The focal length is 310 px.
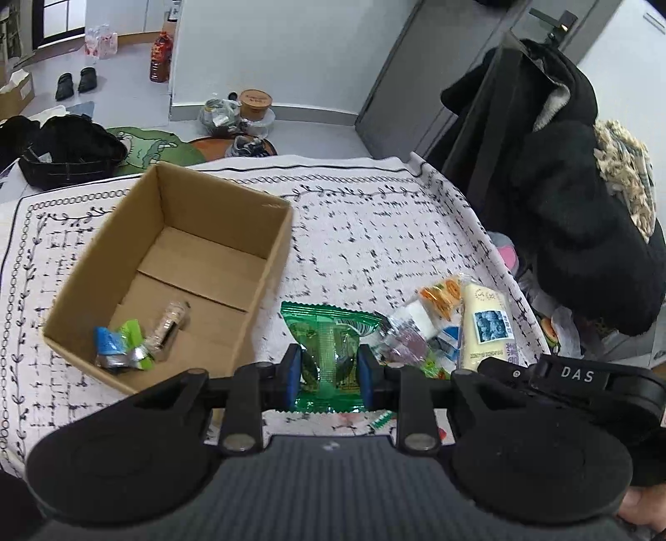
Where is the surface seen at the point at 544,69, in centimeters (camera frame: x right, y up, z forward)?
(38.6, 37.6, 36.0)

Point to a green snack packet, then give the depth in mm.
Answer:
[328,345], 143 mm

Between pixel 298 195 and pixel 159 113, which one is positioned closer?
pixel 298 195

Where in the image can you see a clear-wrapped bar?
[168,325]

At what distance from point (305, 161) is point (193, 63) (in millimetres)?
983

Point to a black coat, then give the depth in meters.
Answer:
(574, 199), 0.367 meters

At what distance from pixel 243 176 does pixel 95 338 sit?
29.0cm

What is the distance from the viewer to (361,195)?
0.460m

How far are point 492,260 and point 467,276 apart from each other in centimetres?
4.7

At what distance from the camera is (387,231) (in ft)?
1.432

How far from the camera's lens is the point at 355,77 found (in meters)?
1.246

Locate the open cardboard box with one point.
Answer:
[266, 266]

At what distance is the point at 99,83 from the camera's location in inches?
43.13

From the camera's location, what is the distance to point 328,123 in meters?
1.447

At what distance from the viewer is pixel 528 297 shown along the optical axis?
1.646ft

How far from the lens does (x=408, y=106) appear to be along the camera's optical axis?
3.777 ft

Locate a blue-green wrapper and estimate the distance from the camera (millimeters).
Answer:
(118, 343), 227 millimeters

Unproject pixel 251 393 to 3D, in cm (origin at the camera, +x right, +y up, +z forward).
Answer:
(-2.2, -3.3, 8.1)

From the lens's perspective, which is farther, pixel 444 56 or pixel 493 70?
pixel 444 56

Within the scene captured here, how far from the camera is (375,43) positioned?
1095 mm

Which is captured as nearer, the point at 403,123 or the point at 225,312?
the point at 225,312

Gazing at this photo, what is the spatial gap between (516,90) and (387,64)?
3.695 ft
